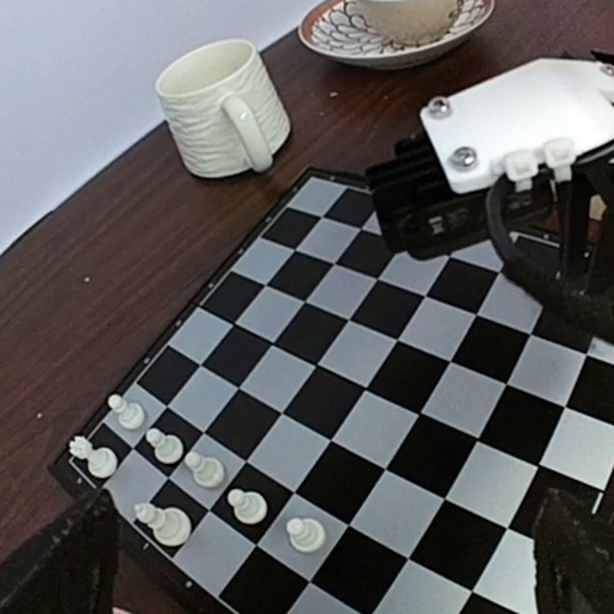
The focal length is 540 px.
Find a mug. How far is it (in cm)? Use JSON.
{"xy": [229, 120], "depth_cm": 41.1}
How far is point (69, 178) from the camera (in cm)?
53.3
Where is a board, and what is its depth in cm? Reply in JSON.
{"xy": [398, 398], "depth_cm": 25.8}
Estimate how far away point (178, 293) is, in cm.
37.3
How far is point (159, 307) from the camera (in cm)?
36.7
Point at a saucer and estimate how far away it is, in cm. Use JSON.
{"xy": [334, 31], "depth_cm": 56.5}
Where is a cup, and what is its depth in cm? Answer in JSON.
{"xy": [416, 7], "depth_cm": 45.4}
